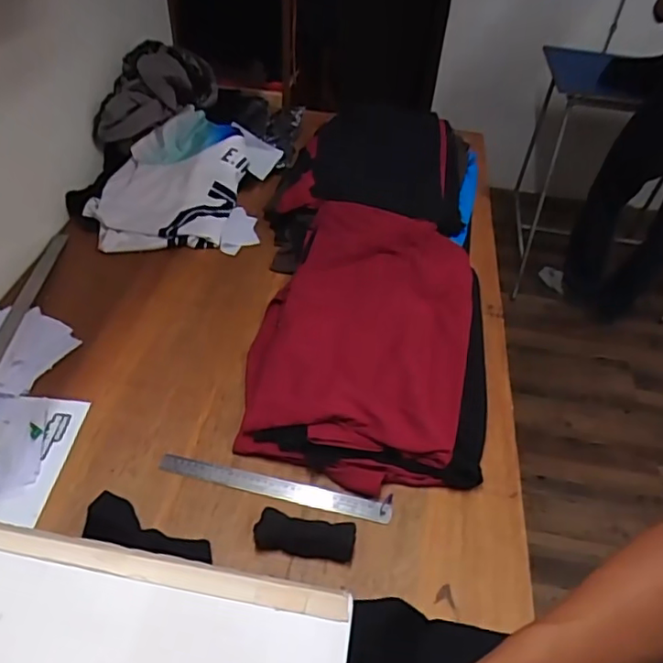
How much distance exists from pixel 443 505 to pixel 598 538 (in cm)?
108.2

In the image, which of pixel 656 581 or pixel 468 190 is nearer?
pixel 656 581

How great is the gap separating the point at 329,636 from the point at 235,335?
0.579 metres

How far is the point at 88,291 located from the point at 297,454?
50.7 centimetres

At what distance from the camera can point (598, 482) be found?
69.81 inches

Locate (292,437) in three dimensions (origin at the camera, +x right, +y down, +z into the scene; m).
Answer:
(-0.055, 0.150, 0.816)

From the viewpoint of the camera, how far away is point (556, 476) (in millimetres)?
1774

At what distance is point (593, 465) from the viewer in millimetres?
1823

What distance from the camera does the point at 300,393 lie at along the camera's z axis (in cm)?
88.3

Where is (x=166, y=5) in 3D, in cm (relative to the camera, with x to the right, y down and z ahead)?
(-42.0, -82.9, 146.6)

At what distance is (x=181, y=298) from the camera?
1.036 metres

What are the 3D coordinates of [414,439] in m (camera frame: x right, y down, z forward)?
(0.118, 0.153, 0.822)

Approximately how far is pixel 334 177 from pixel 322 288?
19.17 inches

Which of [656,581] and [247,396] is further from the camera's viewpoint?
[247,396]

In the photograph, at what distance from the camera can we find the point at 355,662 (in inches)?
24.46

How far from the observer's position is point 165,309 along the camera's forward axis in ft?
3.313

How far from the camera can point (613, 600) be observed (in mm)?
375

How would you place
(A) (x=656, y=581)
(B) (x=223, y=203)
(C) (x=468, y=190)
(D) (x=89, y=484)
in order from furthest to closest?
(C) (x=468, y=190), (B) (x=223, y=203), (D) (x=89, y=484), (A) (x=656, y=581)

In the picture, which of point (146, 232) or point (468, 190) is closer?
point (146, 232)

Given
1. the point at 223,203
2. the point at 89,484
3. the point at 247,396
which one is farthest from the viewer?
the point at 223,203

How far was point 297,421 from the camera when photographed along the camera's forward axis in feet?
2.688

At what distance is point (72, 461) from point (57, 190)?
68.5 cm

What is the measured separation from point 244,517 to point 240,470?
72 mm
